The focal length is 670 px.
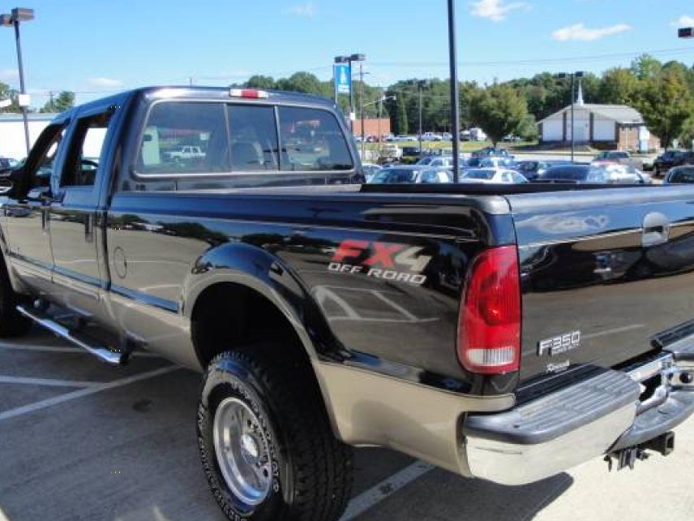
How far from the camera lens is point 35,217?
17.1 ft

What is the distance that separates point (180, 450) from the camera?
4.06 meters

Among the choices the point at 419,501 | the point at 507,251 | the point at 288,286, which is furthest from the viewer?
the point at 419,501

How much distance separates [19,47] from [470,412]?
28025 millimetres

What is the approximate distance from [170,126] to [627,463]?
3.20 meters

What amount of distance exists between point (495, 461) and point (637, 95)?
74086 mm

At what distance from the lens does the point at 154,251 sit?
3658 mm

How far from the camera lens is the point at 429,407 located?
226cm

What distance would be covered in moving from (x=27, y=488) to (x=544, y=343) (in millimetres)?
2880

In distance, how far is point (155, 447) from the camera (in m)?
4.11

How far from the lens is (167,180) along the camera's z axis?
4222 mm

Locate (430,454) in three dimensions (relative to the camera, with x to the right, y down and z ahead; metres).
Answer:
(0.29, 0.67, 2.33)

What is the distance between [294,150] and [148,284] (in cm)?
164

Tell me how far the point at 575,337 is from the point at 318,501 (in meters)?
1.23

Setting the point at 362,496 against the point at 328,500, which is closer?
the point at 328,500

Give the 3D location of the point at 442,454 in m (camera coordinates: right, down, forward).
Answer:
(0.32, 0.66, 2.28)

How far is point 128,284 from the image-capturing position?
3.95 m

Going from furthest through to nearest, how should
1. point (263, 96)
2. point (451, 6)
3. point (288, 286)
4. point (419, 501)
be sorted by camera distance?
1. point (451, 6)
2. point (263, 96)
3. point (419, 501)
4. point (288, 286)

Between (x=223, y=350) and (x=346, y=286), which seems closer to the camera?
(x=346, y=286)

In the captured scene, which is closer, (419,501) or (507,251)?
(507,251)

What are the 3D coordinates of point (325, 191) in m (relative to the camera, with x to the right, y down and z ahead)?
(-0.15, -0.48, 4.65)

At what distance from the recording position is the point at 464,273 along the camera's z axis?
6.95 ft

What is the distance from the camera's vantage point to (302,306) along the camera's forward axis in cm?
266
